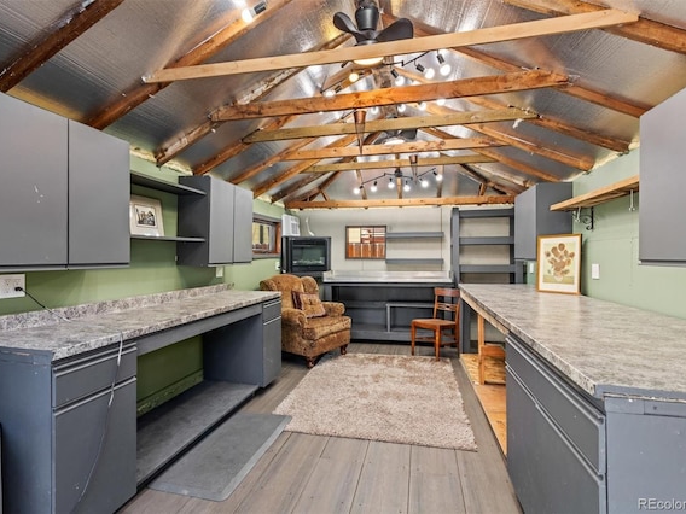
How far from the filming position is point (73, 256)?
6.10 feet

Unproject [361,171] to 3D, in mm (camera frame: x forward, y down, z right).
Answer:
(5805, -1370, 292)

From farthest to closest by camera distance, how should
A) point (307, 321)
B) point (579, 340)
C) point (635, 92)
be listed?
1. point (307, 321)
2. point (635, 92)
3. point (579, 340)

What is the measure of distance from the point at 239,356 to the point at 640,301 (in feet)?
10.9

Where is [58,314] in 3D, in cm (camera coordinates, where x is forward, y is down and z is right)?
(210, 34, -171)

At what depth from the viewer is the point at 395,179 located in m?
5.81

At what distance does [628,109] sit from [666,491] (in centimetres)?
231

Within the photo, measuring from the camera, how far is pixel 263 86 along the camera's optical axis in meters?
3.13

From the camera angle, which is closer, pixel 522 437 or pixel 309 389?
pixel 522 437

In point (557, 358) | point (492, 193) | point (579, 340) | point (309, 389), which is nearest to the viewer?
point (557, 358)

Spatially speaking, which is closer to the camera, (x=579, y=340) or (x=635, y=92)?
(x=579, y=340)

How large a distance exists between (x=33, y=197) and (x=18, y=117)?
356 millimetres

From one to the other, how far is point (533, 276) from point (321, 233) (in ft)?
11.3

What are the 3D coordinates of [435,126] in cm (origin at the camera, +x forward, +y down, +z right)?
(341, -123, 86)

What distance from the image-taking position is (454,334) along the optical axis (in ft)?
17.2

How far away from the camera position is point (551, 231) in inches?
151

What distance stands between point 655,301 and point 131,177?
3.60 metres

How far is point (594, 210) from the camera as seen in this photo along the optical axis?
333cm

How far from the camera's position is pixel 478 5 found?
2.27 metres

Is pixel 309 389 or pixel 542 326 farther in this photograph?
pixel 309 389

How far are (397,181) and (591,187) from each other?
2806 millimetres

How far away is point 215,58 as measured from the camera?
2514 mm

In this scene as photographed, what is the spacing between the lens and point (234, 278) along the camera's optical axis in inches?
170
